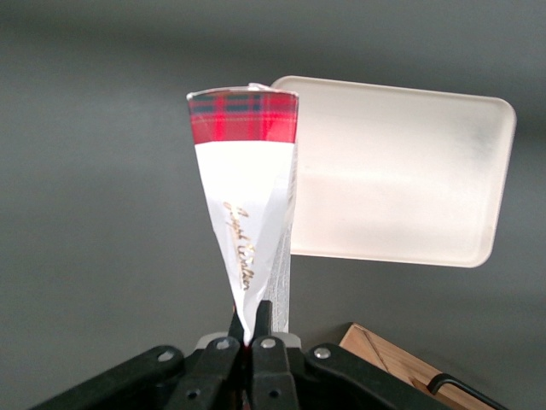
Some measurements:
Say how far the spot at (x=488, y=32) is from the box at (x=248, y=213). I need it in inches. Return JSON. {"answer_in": 22}
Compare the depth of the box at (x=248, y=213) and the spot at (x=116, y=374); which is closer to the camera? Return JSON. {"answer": "spot at (x=116, y=374)"}
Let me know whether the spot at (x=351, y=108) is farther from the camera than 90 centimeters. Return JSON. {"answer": false}
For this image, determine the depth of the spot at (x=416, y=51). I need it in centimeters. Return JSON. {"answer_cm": 49}
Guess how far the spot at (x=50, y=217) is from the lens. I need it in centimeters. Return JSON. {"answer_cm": 51}
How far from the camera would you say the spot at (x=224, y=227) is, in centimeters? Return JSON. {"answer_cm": 13}
